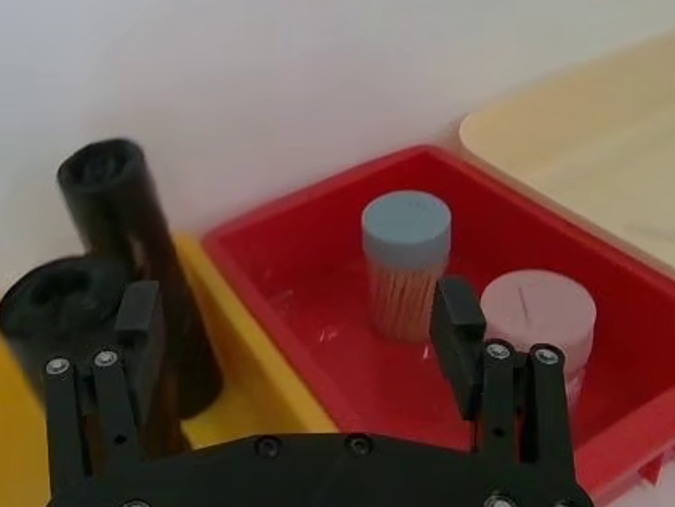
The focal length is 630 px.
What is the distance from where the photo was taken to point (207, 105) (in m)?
0.367

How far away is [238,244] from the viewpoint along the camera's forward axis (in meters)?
0.404

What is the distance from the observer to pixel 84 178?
27.9 cm

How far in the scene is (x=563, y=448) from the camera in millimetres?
140

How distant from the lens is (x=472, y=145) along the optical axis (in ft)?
1.547

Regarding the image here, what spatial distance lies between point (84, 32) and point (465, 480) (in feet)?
0.955

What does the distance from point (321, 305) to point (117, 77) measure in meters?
0.198

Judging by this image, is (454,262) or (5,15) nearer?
(5,15)

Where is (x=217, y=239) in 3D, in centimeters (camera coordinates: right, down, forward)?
(-7.6, -0.9, 39.4)

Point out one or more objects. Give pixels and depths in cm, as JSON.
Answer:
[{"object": "garbage bag", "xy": [122, 233], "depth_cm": 27.8}]

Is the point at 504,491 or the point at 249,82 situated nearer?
the point at 504,491

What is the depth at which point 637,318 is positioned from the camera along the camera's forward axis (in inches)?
13.49

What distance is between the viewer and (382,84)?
0.433 m

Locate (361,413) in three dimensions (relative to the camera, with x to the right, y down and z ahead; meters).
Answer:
(0.013, 0.091, 0.364)

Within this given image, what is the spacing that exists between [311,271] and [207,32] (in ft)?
0.589

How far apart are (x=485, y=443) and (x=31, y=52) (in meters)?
0.281

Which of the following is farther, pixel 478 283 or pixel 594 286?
pixel 478 283

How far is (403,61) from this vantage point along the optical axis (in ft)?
1.418
